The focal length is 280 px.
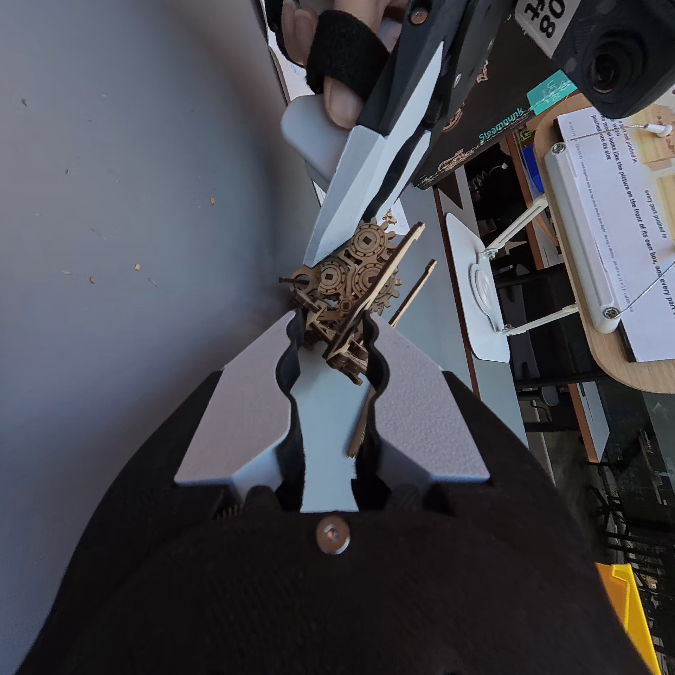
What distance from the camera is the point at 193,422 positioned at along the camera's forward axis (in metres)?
0.076

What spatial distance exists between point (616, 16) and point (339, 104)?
112 millimetres

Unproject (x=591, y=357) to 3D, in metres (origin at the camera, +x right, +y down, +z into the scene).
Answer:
(0.903, 0.069, 1.006)

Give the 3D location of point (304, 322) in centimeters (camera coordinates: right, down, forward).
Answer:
(-1.7, -0.7, 14.3)

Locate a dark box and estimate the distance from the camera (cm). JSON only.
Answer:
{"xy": [484, 143], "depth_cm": 30.7}

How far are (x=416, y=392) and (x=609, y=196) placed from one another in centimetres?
36.9

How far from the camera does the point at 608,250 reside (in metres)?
0.286

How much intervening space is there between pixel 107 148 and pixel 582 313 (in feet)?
1.322

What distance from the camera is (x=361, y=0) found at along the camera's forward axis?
4.45 inches

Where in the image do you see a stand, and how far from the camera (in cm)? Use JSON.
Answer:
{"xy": [578, 232], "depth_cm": 29.1}

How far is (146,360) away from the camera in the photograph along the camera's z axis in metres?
0.122

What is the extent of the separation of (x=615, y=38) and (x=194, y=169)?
0.652 feet

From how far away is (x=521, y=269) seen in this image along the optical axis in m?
1.291

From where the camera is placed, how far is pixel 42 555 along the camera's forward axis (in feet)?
0.296

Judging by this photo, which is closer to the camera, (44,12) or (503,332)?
(44,12)

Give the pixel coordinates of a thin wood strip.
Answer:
[361,423]

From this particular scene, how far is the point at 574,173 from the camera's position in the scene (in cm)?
30.2

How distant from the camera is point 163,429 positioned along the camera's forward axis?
0.075 m

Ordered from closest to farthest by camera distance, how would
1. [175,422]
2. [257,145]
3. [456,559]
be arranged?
[456,559] → [175,422] → [257,145]

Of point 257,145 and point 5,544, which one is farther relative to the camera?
point 257,145
